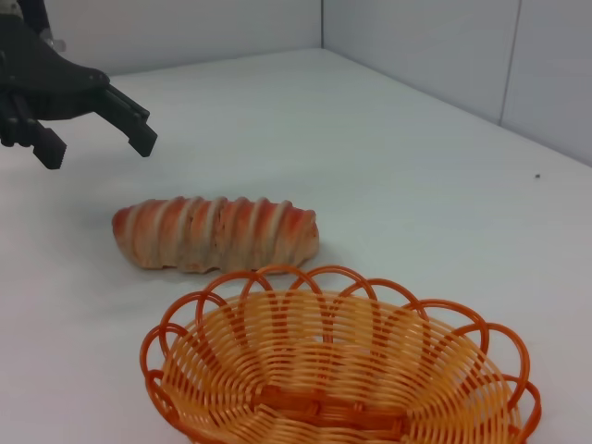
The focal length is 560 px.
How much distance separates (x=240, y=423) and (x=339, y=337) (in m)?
0.071

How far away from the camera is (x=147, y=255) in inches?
15.26

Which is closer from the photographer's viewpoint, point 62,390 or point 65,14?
point 62,390

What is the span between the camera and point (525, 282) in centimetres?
37.2

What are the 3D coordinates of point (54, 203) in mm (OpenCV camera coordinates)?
(-217, -17, 494)

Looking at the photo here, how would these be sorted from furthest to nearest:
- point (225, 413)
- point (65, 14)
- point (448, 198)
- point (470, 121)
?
point (65, 14) > point (470, 121) > point (448, 198) > point (225, 413)

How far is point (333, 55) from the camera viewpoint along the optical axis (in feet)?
3.007

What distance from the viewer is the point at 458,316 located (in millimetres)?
344

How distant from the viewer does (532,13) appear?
21.45 inches

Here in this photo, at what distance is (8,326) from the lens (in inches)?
13.86

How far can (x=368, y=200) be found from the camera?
1.572 ft

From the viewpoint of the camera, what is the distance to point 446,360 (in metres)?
0.283

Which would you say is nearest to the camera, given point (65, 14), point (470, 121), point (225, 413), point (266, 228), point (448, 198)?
point (225, 413)

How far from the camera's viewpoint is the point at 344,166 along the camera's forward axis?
541 millimetres

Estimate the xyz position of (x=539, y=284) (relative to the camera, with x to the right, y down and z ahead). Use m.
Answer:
(0.155, 0.040, 0.369)

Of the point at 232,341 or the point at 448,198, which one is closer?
the point at 232,341

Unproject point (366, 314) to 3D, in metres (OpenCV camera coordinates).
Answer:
(0.036, 0.050, 0.309)

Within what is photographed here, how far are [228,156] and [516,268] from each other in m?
0.307

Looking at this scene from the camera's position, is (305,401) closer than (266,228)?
Yes

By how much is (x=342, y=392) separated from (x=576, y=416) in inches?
4.53

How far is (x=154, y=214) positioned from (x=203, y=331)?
122mm

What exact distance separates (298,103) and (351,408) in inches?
19.64

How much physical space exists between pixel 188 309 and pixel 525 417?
20.4 centimetres
